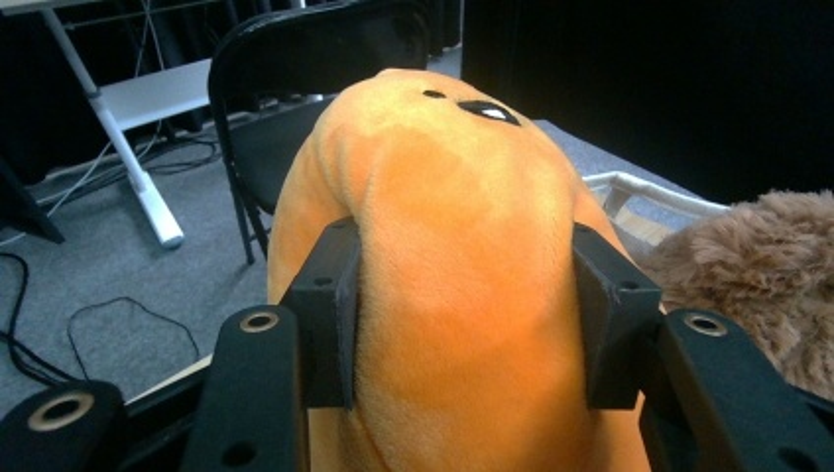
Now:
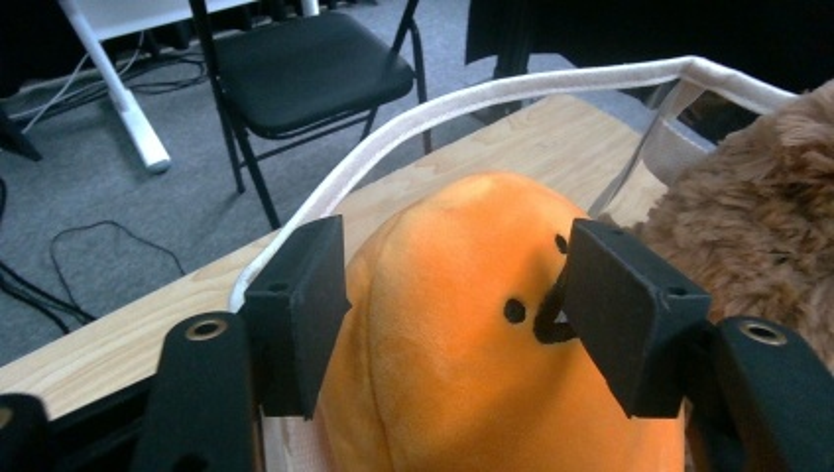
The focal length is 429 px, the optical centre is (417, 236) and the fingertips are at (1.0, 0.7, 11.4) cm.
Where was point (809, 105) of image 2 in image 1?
[712, 231]
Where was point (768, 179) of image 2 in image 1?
[692, 283]
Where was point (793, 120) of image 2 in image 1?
[702, 243]
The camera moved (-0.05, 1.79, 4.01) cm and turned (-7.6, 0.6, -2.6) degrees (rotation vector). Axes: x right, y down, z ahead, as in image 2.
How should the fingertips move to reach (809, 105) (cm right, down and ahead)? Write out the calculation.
In image 1: (712, 231)
Lens distortion: small
Without the rotation = (712, 231) rotated by (7.6, -0.6, 2.6) degrees = (709, 187)
Parallax in x = 709 - 809 = -100 px
Pixels from centre = 709 - 417 = 292 px
Depth = (focal length × move right - pixels from centre × move ahead) / parallax = (429 × (-0.05) - 292 × 4.01) / (-100) = (-21.45 - 1170.92) / (-100) = -1192.37 / (-100) = 11.9 cm
Right of the camera = (x - centre x) × depth / focal length = (809 - 417) × 11.9 / 429 = 10.9 cm
Down from the camera = (y - centre y) × depth / focal length = (105 - 236) × 11.9 / 429 = -3.6 cm
From the fingertips = (right, down, depth) - fingertips = (10.9, -3.6, 11.9) - (1.0, 0.7, 11.4) = (9.9, -4.3, 0.5) cm
If I closed now, would that point be between the fingertips? no
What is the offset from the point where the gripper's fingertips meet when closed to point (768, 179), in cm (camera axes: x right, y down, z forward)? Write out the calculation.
In image 1: (692, 283)
Lens distortion: small
Without the rotation = (692, 283) rotated by (7.6, -0.6, 2.6) degrees = (683, 238)
Parallax in x = 683 - 768 = -85 px
Pixels from centre = 683 - 417 = 266 px
Depth = (focal length × move right - pixels from centre × move ahead) / parallax = (429 × (-0.05) - 266 × 4.01) / (-85) = (-21.45 - 1066.66) / (-85) = -1088.11 / (-85) = 12.8 cm
Right of the camera = (x - centre x) × depth / focal length = (768 - 417) × 12.8 / 429 = 10.5 cm
Down from the camera = (y - centre y) × depth / focal length = (179 - 236) × 12.8 / 429 = -1.7 cm
From the fingertips = (right, down, depth) - fingertips = (10.5, -1.7, 12.8) - (1.0, 0.7, 11.4) = (9.5, -2.4, 1.4) cm
If I closed now, would that point be between the fingertips? no
